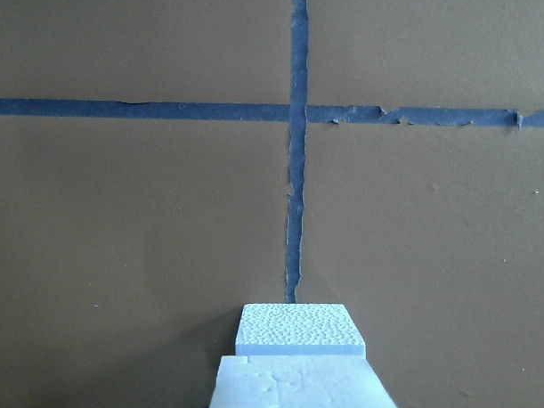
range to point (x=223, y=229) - 24.5 centimetres
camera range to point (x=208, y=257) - 24.6 centimetres
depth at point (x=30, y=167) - 24.3 centimetres
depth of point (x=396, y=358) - 24.9 centimetres
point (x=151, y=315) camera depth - 24.9 centimetres
